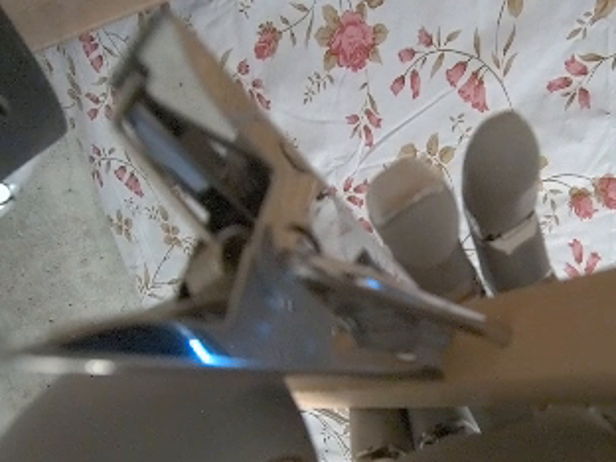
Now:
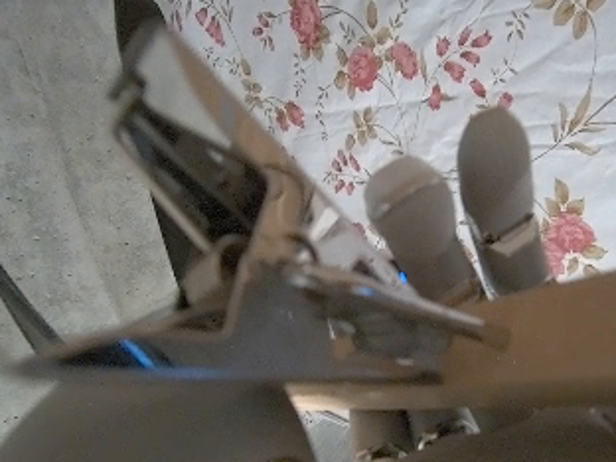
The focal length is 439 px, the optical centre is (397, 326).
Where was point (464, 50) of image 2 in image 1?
[349, 195]
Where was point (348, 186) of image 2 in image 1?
hidden
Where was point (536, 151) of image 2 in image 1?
hidden
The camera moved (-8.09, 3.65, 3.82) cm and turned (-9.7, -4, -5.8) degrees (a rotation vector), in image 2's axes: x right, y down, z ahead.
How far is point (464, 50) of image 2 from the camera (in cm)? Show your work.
In image 1: (349, 195)
Lens distortion: small, but non-square pixels can throw off triangulation
Estimated depth ≈ 51.6 cm
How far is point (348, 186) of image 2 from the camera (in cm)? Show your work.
In image 1: hidden, so can't triangulate
Estimated depth ≈ 68.0 cm
